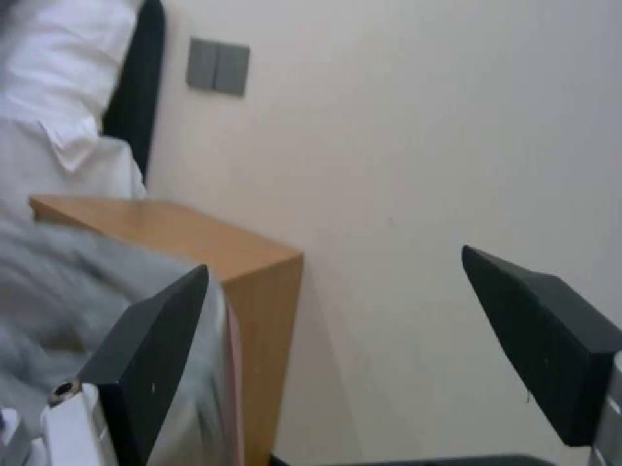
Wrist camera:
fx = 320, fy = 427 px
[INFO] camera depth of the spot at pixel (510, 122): 579 mm
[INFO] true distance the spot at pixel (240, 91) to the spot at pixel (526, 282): 755 mm
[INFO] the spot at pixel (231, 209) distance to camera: 780 mm
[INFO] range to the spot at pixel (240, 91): 759 mm
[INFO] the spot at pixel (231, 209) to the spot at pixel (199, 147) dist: 151 mm
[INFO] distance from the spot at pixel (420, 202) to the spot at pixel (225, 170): 461 mm
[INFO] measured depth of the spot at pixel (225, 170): 781 mm
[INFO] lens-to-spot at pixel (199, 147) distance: 805 mm
